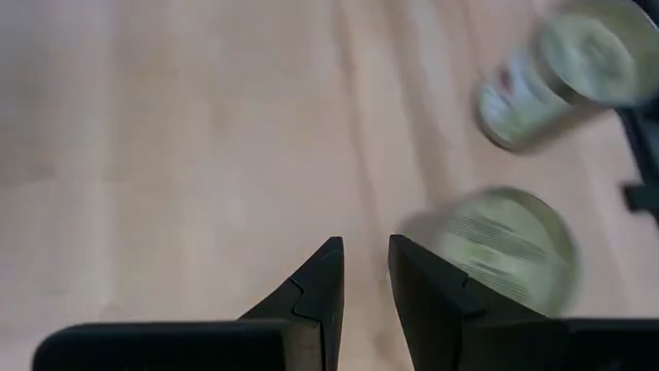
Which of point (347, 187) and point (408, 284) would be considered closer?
point (408, 284)

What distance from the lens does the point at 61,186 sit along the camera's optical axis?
0.244 m

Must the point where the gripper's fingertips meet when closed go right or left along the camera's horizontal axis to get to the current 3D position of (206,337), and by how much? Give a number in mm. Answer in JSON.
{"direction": "left", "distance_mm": 23}

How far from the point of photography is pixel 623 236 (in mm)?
261

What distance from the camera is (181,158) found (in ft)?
0.831

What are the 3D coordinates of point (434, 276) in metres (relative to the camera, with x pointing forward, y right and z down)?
(0.075, 0.023, 0.020)

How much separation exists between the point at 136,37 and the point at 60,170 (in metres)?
0.122

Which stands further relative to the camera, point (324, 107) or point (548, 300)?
point (324, 107)

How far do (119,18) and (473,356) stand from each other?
13.56 inches

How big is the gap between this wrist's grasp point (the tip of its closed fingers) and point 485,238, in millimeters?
88

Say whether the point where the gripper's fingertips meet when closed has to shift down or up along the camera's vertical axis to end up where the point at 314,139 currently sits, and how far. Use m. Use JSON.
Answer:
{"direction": "up", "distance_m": 0.058}

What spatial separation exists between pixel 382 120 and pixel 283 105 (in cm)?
8.0

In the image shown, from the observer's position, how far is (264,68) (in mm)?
273

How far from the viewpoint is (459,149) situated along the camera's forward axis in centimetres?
26.8

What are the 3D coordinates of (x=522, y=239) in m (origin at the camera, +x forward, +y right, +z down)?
(0.168, 0.096, 0.025)

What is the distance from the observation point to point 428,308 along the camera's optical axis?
0.073 metres

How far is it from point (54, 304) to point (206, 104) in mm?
176

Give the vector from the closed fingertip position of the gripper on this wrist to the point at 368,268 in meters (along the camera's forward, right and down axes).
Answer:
(0.135, 0.016, 0.039)

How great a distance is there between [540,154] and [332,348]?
0.885 feet

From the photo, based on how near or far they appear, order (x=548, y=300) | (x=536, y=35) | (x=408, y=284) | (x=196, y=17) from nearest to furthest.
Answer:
(x=408, y=284) → (x=548, y=300) → (x=536, y=35) → (x=196, y=17)

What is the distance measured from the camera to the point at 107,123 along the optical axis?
0.256m

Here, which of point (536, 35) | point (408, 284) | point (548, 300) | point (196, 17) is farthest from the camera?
point (196, 17)

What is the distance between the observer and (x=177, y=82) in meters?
0.266

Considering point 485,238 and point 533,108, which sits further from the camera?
point 533,108

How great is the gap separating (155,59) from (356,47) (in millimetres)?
166

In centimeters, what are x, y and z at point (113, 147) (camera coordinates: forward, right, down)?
(25.2, -16.7, -3.2)

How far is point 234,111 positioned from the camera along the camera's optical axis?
0.865 ft
